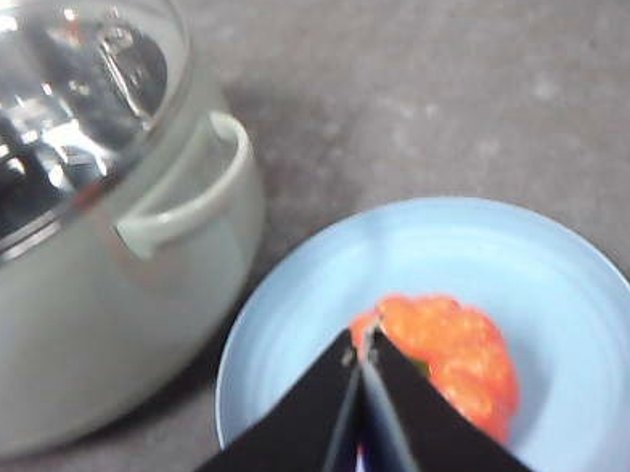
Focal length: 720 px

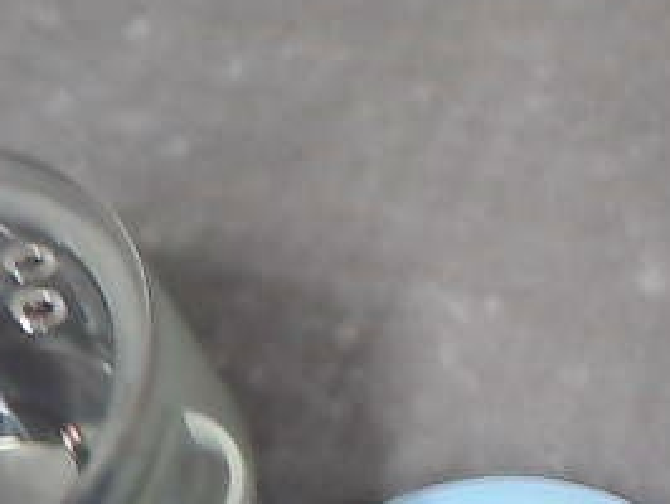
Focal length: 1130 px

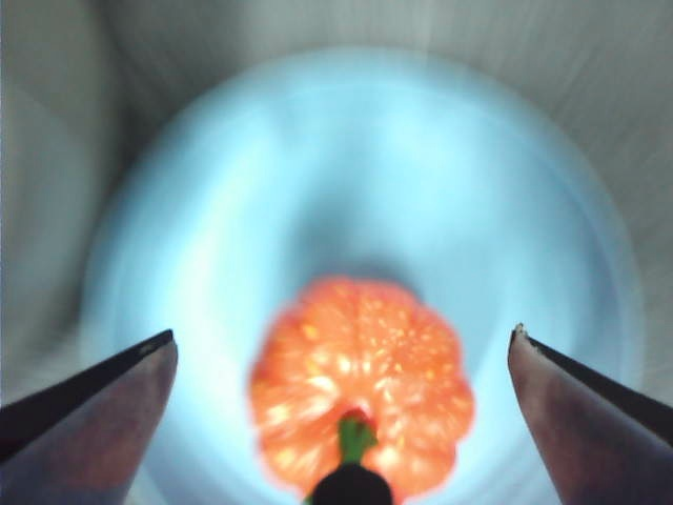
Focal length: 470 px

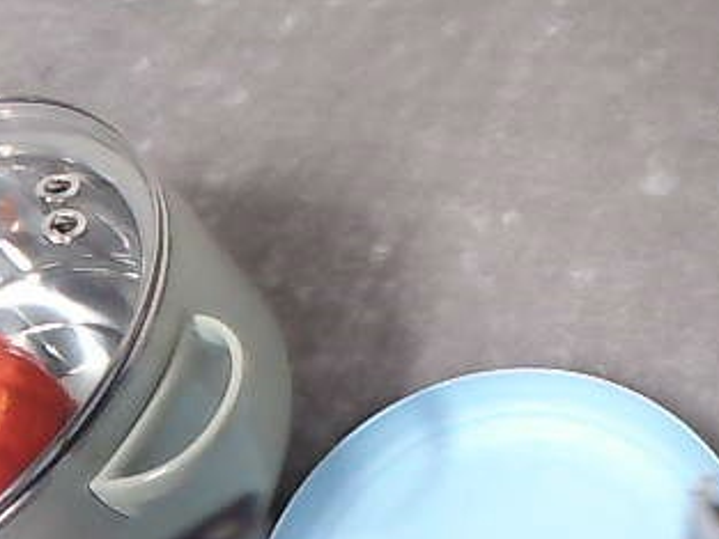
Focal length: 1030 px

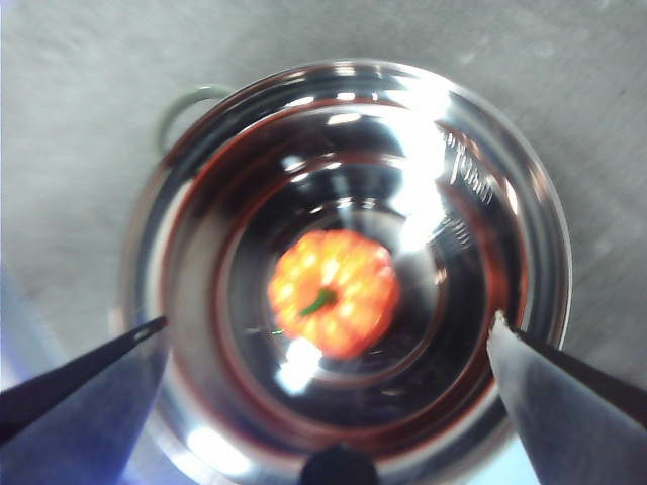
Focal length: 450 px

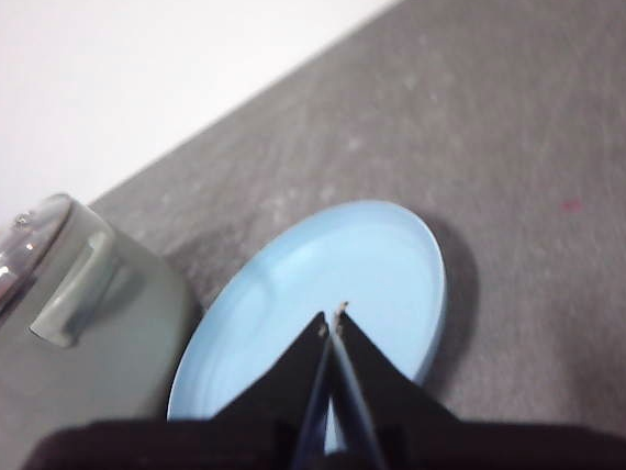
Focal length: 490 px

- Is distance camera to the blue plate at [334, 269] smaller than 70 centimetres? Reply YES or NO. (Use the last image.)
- YES
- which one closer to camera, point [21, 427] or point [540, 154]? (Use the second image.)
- point [21, 427]
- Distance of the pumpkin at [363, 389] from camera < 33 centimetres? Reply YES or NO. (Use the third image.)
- YES
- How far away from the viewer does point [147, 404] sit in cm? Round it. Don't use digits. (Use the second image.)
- thirty-five centimetres
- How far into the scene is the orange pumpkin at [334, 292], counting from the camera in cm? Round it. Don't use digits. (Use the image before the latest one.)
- twenty-six centimetres
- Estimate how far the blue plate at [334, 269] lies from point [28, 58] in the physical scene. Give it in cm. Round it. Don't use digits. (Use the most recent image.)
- seventy-six centimetres
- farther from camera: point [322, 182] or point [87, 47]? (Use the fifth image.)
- point [87, 47]
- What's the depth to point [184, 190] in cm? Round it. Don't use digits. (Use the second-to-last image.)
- twenty-eight centimetres
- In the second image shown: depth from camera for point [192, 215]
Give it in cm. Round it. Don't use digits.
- sixty centimetres
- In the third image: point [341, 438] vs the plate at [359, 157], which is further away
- the plate at [359, 157]
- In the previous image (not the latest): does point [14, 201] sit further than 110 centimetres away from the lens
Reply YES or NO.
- NO
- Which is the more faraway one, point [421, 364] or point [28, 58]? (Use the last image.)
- point [28, 58]
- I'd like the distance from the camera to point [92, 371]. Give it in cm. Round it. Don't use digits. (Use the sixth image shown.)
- thirty-one centimetres
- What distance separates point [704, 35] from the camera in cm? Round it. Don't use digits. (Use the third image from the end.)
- fifty-five centimetres
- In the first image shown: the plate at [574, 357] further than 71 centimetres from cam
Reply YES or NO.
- NO
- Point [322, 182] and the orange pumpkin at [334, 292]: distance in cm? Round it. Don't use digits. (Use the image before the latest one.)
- ten centimetres
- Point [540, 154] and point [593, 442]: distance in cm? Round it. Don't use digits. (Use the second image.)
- seventeen centimetres
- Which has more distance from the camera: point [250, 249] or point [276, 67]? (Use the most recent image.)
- point [276, 67]
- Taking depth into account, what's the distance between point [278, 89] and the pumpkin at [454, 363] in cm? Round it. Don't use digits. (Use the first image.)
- thirty centimetres
